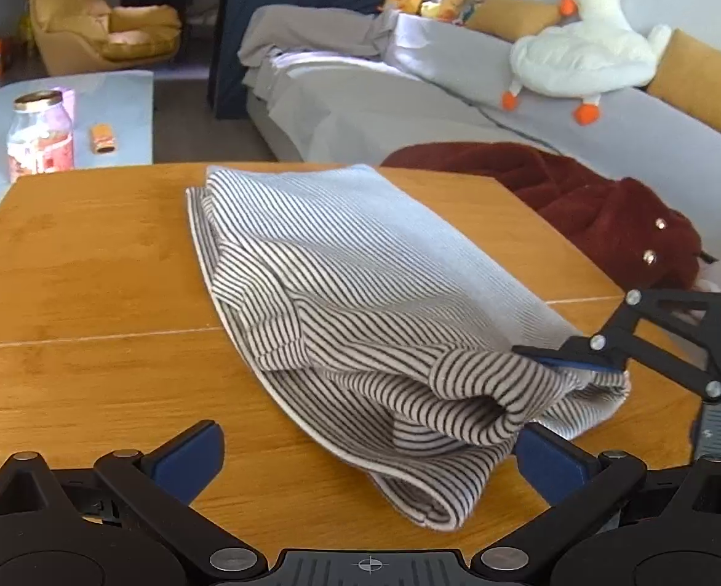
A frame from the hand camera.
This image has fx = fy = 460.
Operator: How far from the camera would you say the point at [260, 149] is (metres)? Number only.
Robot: 1.918
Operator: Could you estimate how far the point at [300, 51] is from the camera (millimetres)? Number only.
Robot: 1847
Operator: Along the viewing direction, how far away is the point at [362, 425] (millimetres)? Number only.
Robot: 205
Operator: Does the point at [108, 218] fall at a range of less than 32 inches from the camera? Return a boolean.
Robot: True
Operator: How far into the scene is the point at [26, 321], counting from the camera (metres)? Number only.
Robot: 0.226
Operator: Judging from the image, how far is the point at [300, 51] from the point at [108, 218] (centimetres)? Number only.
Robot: 182.4
